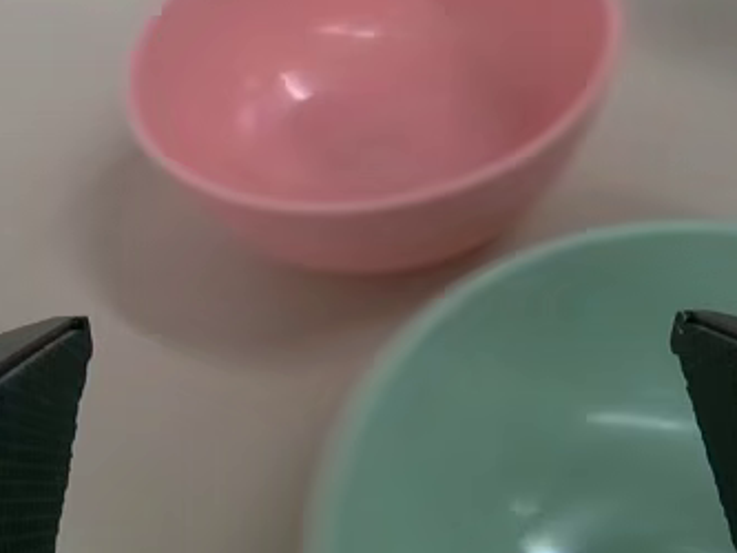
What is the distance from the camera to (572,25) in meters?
0.240

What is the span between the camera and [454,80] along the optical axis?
272 mm

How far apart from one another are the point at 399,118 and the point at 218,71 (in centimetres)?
5.9

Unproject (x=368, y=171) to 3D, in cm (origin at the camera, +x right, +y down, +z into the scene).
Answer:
(0.0, -3.1, 26.0)

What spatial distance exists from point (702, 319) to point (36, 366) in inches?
2.79

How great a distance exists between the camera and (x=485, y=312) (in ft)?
0.616

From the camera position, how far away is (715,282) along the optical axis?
7.04 inches

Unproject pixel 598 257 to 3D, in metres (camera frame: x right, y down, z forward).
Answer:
(0.047, -0.004, 0.183)

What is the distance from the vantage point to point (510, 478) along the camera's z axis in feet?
0.631

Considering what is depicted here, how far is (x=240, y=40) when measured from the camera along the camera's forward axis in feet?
0.919

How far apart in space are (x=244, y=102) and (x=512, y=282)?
0.428ft

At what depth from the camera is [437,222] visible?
196 mm

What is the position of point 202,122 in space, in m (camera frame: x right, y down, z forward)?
(-0.050, -0.046, 0.260)

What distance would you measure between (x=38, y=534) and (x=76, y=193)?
22.3 cm

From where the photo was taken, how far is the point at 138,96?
0.232m

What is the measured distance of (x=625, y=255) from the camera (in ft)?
0.598
